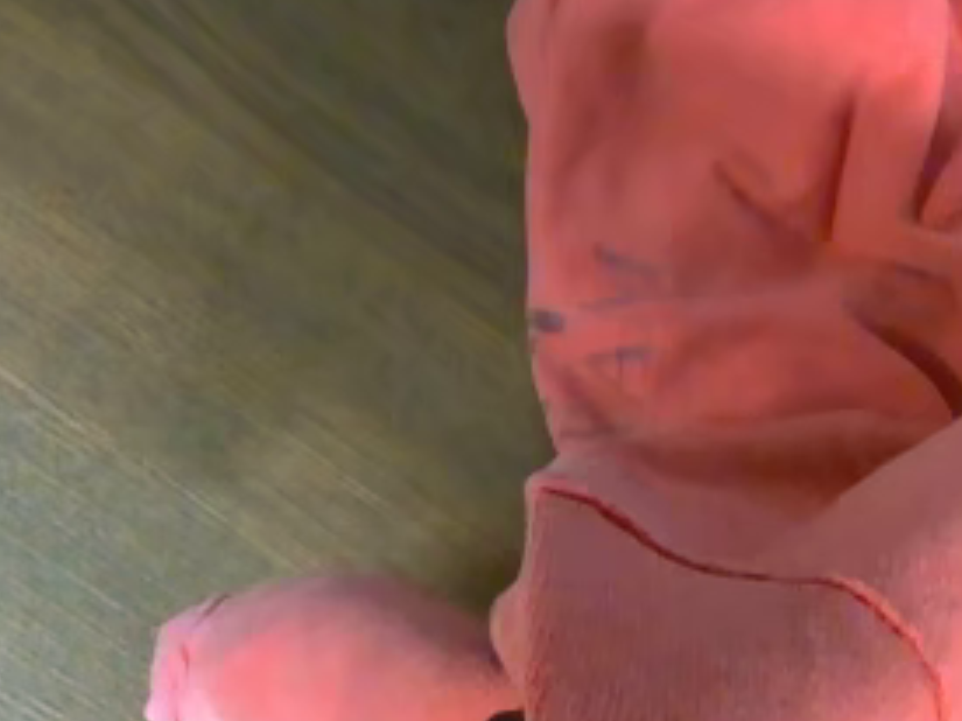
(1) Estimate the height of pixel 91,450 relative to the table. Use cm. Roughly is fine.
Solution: Measured up from the table, pixel 91,450 is at 0 cm.
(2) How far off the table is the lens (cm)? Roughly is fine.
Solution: The camera is 34 cm above the table.
